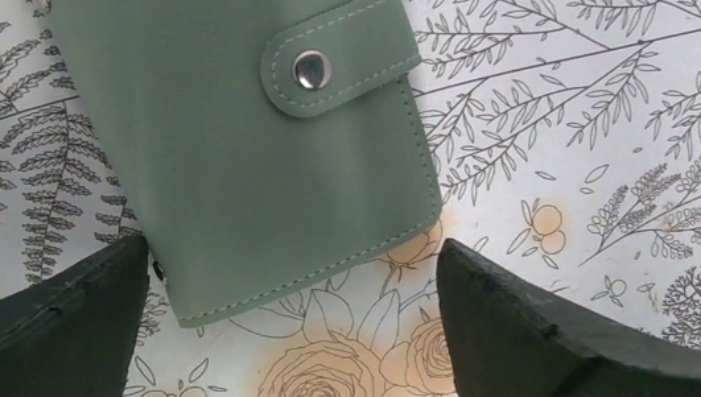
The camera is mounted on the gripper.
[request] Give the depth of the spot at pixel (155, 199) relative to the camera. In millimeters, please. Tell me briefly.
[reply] Seen from the camera, the spot at pixel (155, 199) lies at a depth of 134 millimeters.
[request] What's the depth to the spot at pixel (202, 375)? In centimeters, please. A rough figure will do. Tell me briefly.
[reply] The spot at pixel (202, 375) lies at roughly 16 centimeters from the camera.
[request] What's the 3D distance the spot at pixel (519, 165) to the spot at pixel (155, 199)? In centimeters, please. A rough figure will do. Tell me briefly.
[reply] distance from the spot at pixel (519, 165) to the spot at pixel (155, 199) is roughly 11 centimeters
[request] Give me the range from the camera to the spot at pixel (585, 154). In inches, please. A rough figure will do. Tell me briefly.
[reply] The spot at pixel (585, 154) lies at roughly 7 inches from the camera.
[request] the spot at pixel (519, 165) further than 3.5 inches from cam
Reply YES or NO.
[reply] YES.
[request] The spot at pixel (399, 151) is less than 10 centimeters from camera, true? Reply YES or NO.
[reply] NO.
